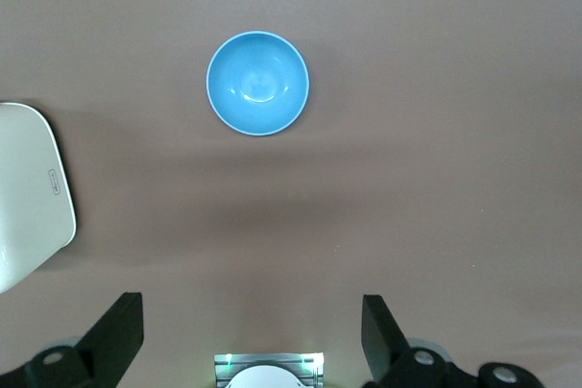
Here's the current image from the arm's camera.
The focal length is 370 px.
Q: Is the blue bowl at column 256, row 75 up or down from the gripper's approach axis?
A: up
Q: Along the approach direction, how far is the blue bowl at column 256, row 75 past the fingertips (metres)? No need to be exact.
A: ~0.37 m
